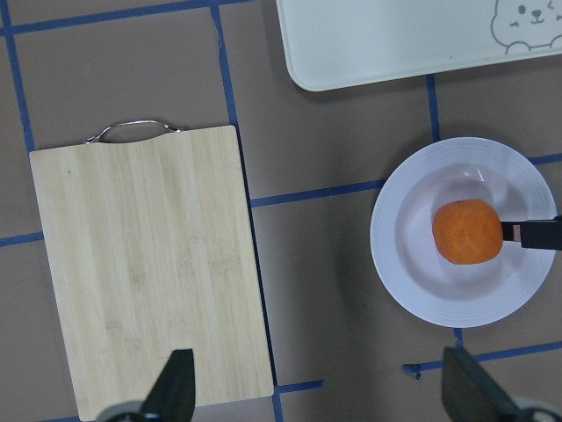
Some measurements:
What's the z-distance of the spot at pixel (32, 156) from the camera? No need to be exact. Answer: Depth: 47 cm.
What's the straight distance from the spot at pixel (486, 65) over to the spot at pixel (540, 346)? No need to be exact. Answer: Roughly 36 cm in a straight line.
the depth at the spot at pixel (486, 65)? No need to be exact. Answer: 49 cm from the camera.
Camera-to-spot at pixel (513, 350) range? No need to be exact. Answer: Close to 52 cm.
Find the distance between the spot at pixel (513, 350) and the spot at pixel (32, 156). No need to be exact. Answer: ~64 cm
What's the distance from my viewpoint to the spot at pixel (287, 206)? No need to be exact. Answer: Maybe 49 cm.
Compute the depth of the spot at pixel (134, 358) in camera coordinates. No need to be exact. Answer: It's 49 cm away.
